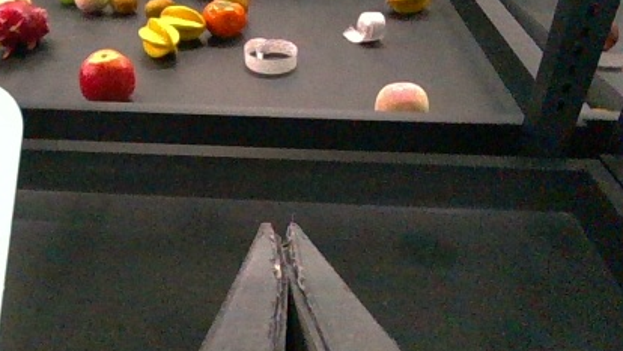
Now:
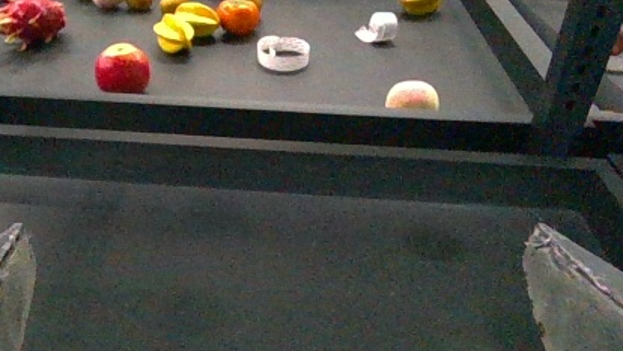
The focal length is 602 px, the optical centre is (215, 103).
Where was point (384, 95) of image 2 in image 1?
[373, 97]
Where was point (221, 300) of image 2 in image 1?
[210, 315]
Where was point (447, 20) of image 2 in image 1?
[436, 18]
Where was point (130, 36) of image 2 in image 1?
[114, 42]
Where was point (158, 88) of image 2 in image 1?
[144, 94]
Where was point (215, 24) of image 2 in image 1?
[201, 27]
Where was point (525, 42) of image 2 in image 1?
[515, 41]
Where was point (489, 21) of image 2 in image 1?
[478, 19]
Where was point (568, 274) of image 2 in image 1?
on the gripper
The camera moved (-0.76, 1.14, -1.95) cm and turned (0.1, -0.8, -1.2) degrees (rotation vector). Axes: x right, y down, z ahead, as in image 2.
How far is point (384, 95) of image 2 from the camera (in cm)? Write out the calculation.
Match in image 1: (373, 97)
Lens distortion: small
With the camera's turn undone = (373, 97) rotated by (-0.1, 0.8, 1.2) degrees = (382, 101)
Shift in y = 101 - 95 = 6 px, too small to triangulate
Estimated depth ~ 98.5 cm
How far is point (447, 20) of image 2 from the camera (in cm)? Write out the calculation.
Match in image 1: (436, 18)
Lens distortion: small
With the camera's turn undone = (436, 18) rotated by (-0.1, 0.8, 1.2) degrees = (447, 23)
Shift in y = 23 - 20 = 3 px, too small to triangulate
Estimated depth ~ 125.9 cm
